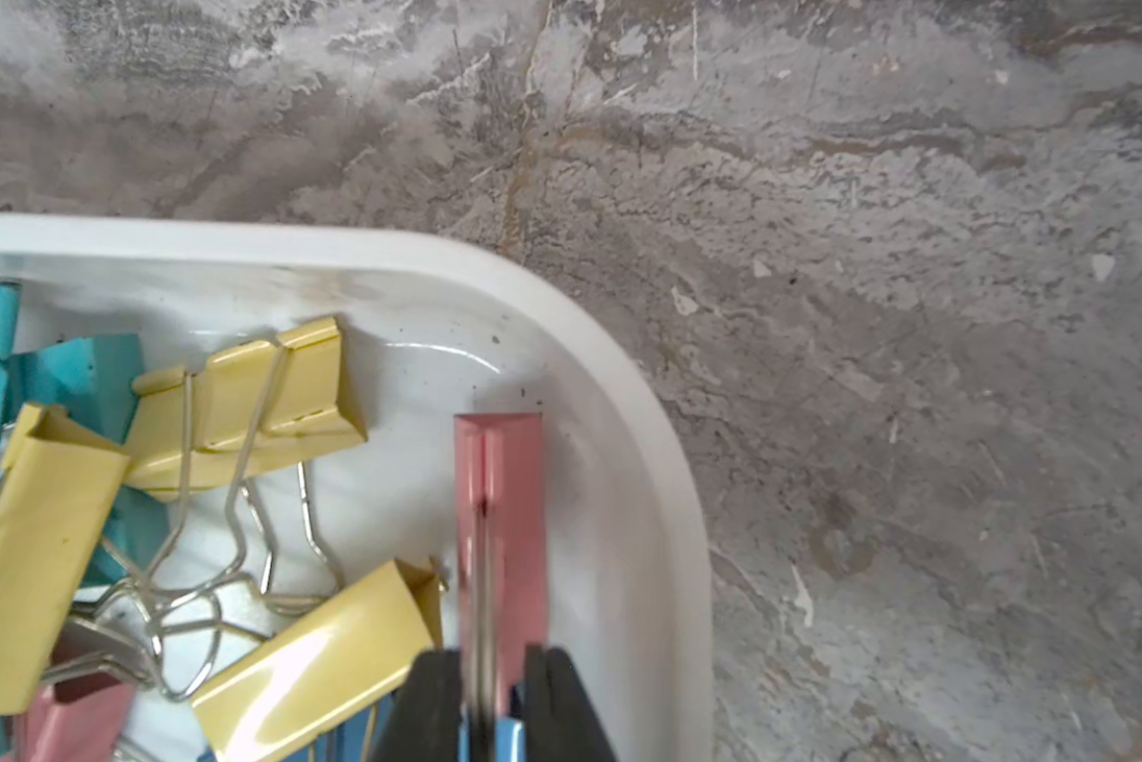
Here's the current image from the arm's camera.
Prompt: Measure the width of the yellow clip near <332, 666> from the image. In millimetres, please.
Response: 21mm

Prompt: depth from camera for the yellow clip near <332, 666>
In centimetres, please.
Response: 14.2cm

